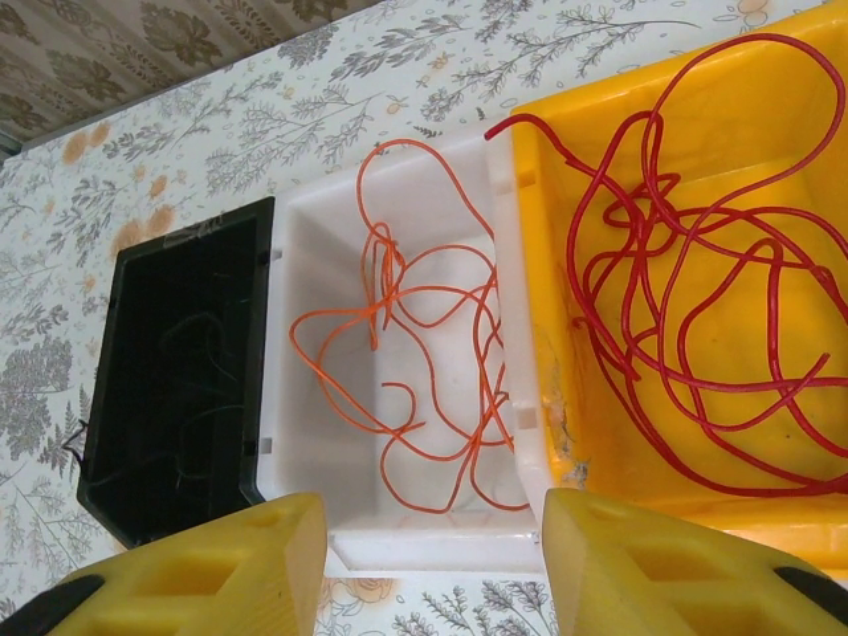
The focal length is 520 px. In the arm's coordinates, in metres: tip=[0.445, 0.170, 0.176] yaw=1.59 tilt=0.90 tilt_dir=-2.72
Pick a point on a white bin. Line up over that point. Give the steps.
White bin: pixel (313, 451)
Where the gripper would land: (590, 512)
Offset right in the image ~ -0.106 m
Offset up in the image ~ 0.028 m
Image right, in the arm's axes = (cos(yaw), sin(yaw)) = (cos(1.59), sin(1.59)) = (-0.019, 1.000)
Image up, in the arm's axes = (-sin(yaw), cos(yaw)) = (-1.000, -0.019)
Move = offset right * image right + offset up * image up = -0.106 * (-0.019, 1.000) + 0.028 * (-1.000, -0.019) = (-0.026, -0.107) m
Target = tip + move = (0.445, 0.170) + (-0.026, -0.107) = (0.419, 0.063) m
Length of the move = sqrt((-0.026)**2 + (-0.107)**2) = 0.110 m
Lined up before moving (within 0.02 m)? 0.110 >= 0.02, so no
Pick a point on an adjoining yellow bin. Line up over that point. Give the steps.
Adjoining yellow bin: pixel (751, 109)
Where the gripper would land: (590, 512)
Offset right in the image ~ 0.087 m
Offset up in the image ~ 0.142 m
Image right, in the arm's axes = (cos(yaw), sin(yaw)) = (cos(1.59), sin(1.59)) = (-0.019, 1.000)
Image up, in the arm's axes = (-sin(yaw), cos(yaw)) = (-1.000, -0.019)
Move = offset right * image right + offset up * image up = 0.087 * (-0.019, 1.000) + 0.142 * (-1.000, -0.019) = (-0.144, 0.084) m
Target = tip + move = (0.445, 0.170) + (-0.144, 0.084) = (0.301, 0.254) m
Length of the move = sqrt((-0.144)**2 + 0.084**2) = 0.167 m
Lined up before moving (within 0.02 m)? 0.167 >= 0.02, so no
